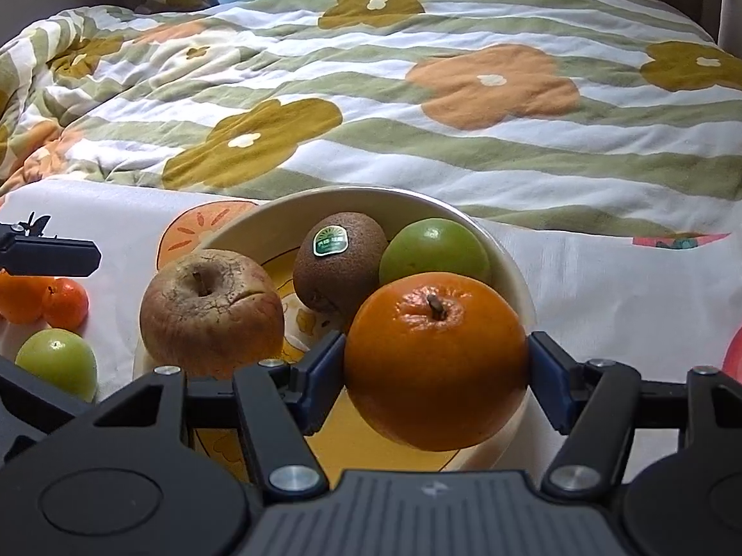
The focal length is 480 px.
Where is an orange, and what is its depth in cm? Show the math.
Location: (435, 349)
Endpoints: (344, 361), (527, 361)
Size in the image = 527 - 344 = 183 px
Real size ≈ 4.9 cm
Distance = focal length · real size / size in the image = 480 · 4.9 / 183 = 12.9 cm
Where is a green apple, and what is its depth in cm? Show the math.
Location: (435, 245)
Endpoints: (384, 252), (485, 250)
Size in the image = √((485 - 384)² + (252 - 250)²) = 101 px
Real size ≈ 5.0 cm
Distance = focal length · real size / size in the image = 480 · 5.0 / 101 = 23.8 cm
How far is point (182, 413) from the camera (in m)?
0.072
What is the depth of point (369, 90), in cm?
77.3
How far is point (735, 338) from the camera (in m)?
0.210
